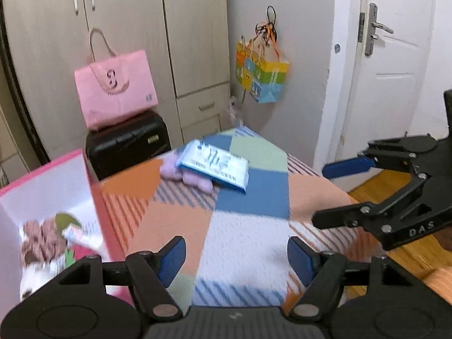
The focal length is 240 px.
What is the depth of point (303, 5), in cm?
68.0
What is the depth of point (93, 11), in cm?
65.6
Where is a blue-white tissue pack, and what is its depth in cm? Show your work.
Position in the image: (213, 164)
Edge pixels: (182, 151), (248, 178)
Apparent span = √((248 - 182)² + (178 - 151)²) = 71 px
Actual span ≈ 12.7 cm
Distance = focal length · actual span / apparent span = 240 · 12.7 / 71 = 42.9 cm
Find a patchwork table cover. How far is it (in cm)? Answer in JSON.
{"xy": [244, 243], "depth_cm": 34.4}
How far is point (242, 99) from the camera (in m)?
1.29
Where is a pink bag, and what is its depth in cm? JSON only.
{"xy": [115, 86], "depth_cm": 82.1}
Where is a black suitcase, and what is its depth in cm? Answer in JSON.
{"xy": [127, 143], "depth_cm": 88.0}
